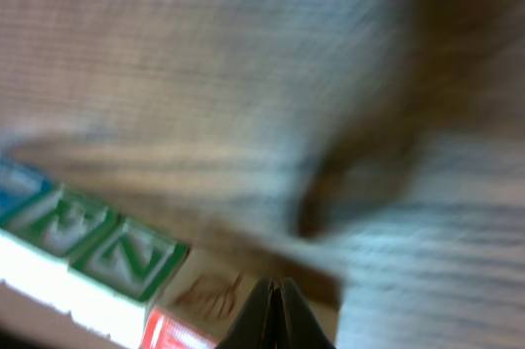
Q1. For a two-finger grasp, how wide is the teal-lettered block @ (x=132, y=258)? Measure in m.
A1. 0.030

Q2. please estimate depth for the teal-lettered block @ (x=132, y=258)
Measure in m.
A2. 0.115

